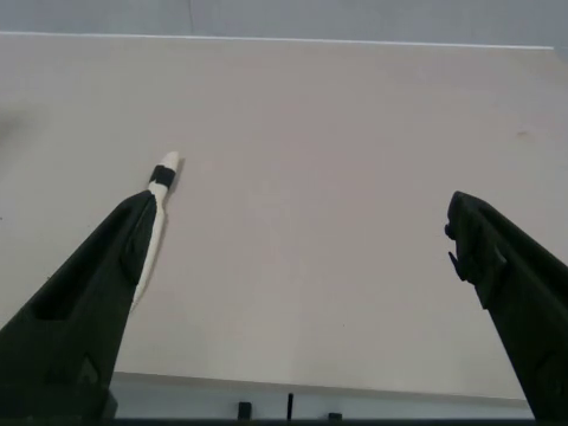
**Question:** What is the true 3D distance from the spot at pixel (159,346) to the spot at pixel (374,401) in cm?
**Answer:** 16

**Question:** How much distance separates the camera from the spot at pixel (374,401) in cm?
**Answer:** 27

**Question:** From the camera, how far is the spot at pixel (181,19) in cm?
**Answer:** 64

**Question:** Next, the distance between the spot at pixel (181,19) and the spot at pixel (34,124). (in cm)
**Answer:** 32

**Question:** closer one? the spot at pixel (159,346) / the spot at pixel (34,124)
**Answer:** spot at pixel (159,346)

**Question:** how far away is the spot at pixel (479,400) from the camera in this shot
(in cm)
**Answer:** 26

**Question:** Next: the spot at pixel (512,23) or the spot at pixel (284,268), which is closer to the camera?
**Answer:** spot at pixel (284,268)

